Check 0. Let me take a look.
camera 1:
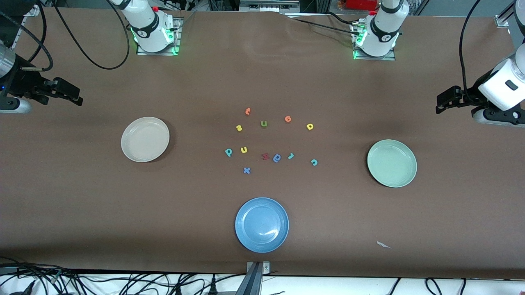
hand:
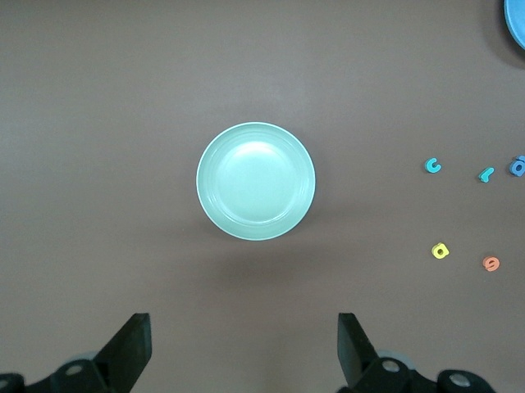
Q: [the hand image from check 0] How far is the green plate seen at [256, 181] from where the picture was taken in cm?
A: 55 cm.
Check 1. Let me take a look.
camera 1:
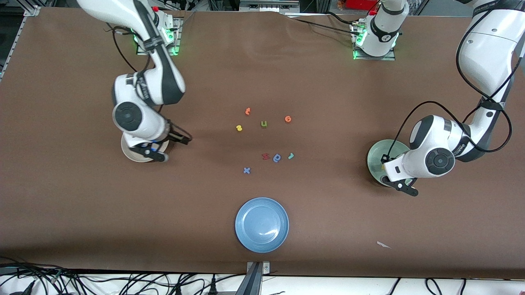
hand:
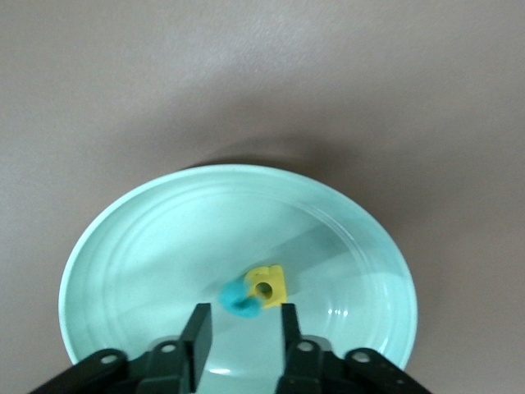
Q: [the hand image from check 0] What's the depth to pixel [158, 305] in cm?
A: 59 cm.
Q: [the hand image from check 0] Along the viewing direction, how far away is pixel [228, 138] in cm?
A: 53 cm.
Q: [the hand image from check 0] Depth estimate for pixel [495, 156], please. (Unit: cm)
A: 55 cm.
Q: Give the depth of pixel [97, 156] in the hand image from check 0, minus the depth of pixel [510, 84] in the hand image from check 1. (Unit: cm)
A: 39 cm.
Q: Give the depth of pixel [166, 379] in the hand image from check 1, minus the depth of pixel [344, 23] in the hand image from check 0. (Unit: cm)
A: -42 cm.
